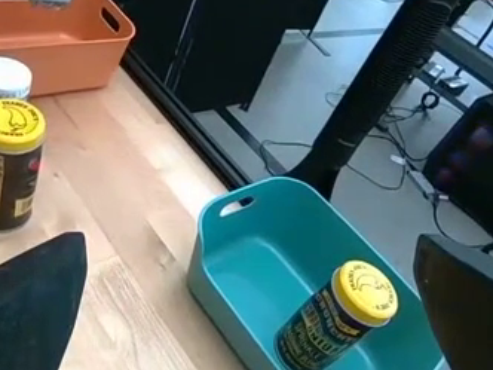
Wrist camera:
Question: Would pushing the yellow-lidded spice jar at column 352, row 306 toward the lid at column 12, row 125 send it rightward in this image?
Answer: no

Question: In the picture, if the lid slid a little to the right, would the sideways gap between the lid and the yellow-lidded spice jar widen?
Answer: no

